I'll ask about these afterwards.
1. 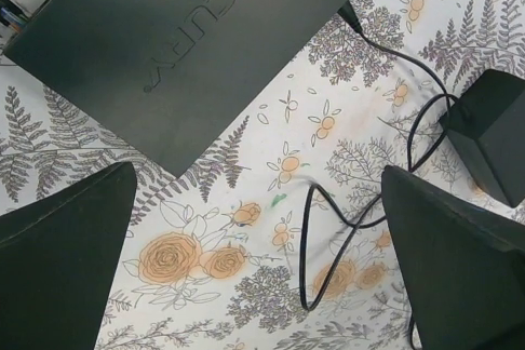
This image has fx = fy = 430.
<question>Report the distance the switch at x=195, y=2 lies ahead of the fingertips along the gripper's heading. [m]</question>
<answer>~0.080m</answer>
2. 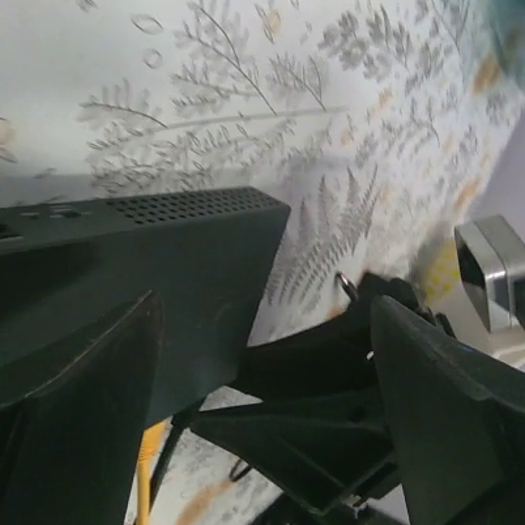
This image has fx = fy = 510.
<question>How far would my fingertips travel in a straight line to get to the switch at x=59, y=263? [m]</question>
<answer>~0.058m</answer>
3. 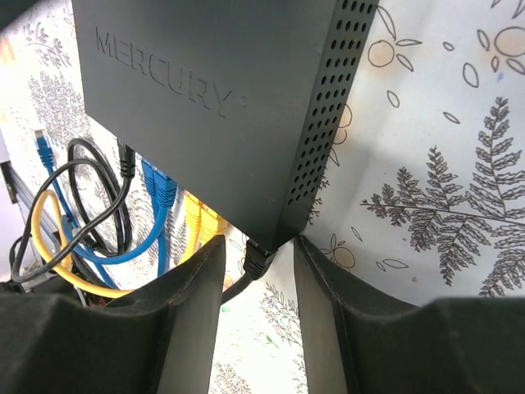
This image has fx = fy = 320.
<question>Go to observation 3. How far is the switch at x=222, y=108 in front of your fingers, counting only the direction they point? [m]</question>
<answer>~0.023m</answer>
